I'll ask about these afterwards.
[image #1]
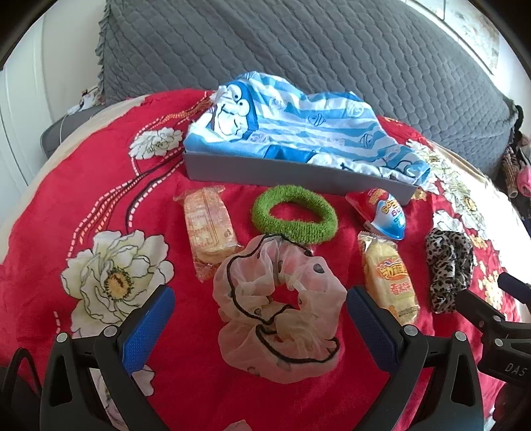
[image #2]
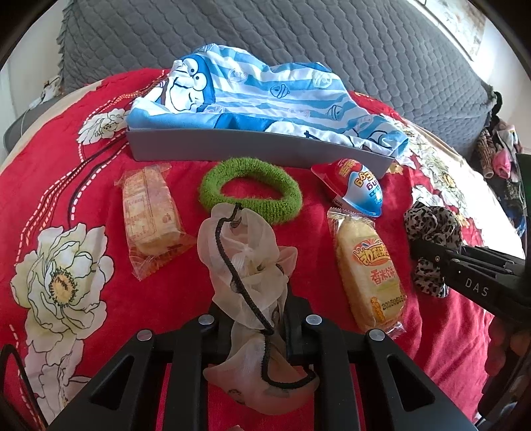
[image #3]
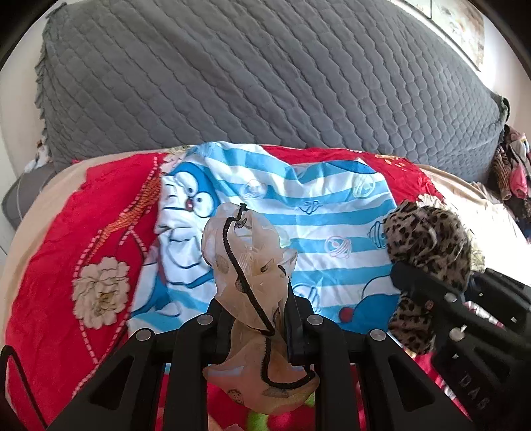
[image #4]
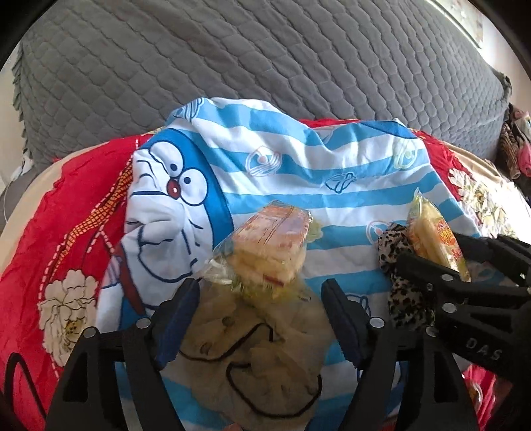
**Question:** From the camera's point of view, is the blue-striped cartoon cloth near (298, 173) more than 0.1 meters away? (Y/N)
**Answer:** Y

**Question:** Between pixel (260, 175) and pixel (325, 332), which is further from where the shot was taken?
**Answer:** pixel (260, 175)

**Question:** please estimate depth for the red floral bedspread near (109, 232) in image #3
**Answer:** 0.224 meters

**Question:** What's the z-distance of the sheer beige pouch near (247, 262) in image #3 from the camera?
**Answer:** 0.085 meters

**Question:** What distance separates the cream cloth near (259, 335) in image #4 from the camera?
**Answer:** 0.092 meters

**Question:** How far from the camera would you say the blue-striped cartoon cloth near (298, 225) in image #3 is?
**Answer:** 0.271 meters

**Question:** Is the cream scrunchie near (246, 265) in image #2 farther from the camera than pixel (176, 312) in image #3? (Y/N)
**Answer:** N

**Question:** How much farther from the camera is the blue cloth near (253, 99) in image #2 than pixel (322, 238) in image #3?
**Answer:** 0.039 meters

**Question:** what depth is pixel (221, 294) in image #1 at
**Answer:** 0.124 meters

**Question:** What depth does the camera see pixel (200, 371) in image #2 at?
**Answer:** 0.052 meters

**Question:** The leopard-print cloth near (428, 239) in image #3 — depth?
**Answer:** 0.088 meters

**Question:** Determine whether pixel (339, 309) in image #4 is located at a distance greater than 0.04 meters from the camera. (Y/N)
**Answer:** Y

